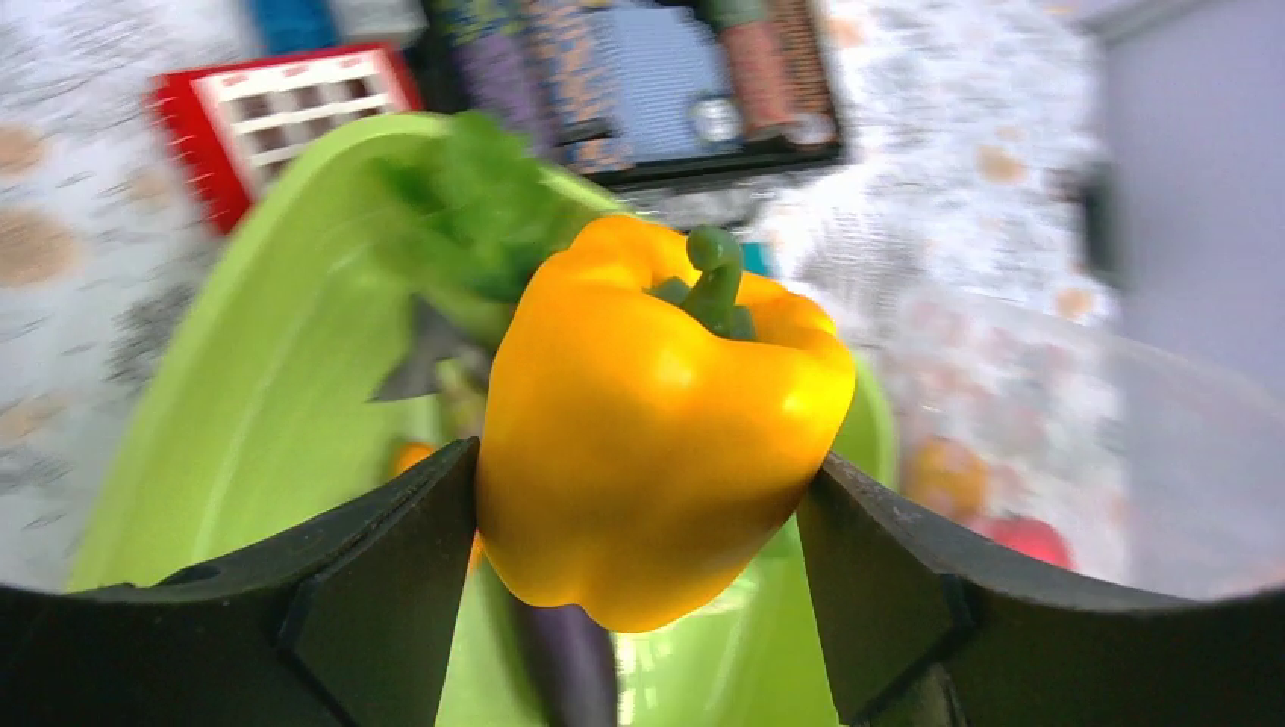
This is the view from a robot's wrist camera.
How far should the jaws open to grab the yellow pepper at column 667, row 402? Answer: Close to 6.1 centimetres.
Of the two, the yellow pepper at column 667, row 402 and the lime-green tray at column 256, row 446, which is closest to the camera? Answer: Closer: the yellow pepper
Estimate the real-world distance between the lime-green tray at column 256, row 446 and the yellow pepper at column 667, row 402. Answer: Approximately 24.4 centimetres.
